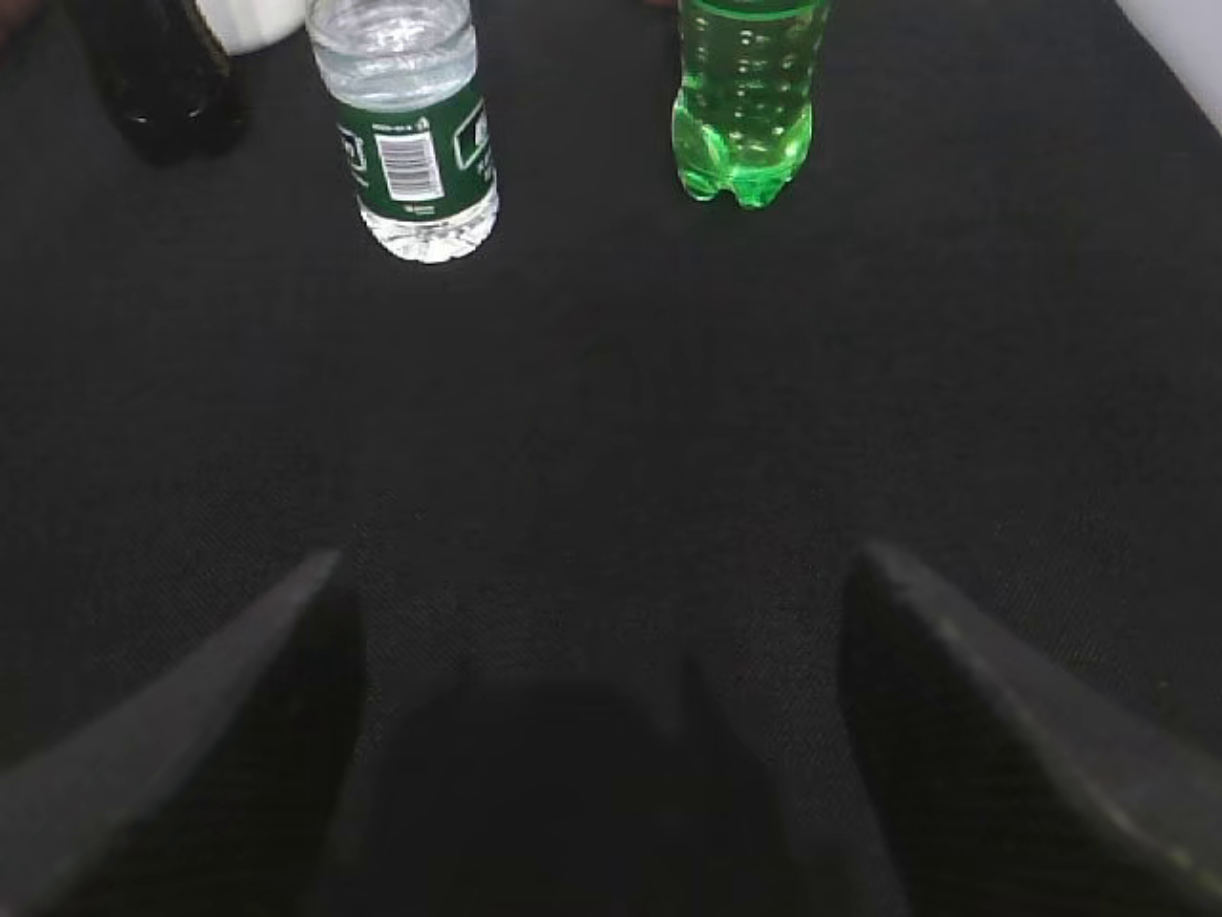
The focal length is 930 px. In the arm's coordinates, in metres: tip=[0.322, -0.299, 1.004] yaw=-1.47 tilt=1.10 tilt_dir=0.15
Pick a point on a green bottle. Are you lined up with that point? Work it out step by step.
Green bottle: at (749, 98)
Going straight down, the gripper lands at: (651, 895)
Error right in the picture ≈ 0.052 m
Error up in the picture ≈ 0.271 m
Picture right, in the arm's axes = (cos(yaw), sin(yaw)) = (cos(-1.47), sin(-1.47)) = (0.101, -0.995)
Picture up, in the arm's axes = (-sin(yaw), cos(yaw)) = (0.995, 0.101)
Move = error right × picture right + error up × picture up = 0.052 × (0.101, -0.995) + 0.271 × (0.995, 0.101) = (0.275, -0.024) m
Target = tip + move = (0.322, -0.299) + (0.275, -0.024) = (0.597, -0.323) m
Distance to move = √(0.275² + (-0.024)²) = 0.276 m
Lined up (within 0.02 m)? 0.276 ≥ 0.02, so no
